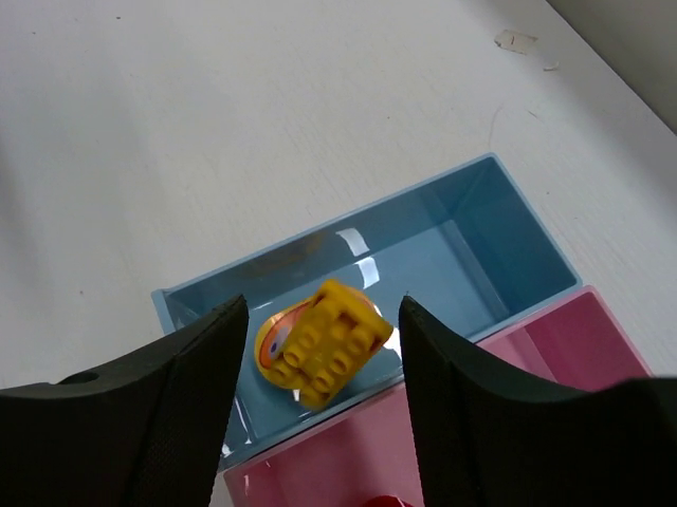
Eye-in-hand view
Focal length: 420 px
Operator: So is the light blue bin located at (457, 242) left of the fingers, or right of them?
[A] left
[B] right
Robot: [B]
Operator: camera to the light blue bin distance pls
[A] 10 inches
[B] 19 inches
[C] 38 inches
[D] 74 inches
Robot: [A]
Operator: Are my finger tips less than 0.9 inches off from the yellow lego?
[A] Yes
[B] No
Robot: [B]
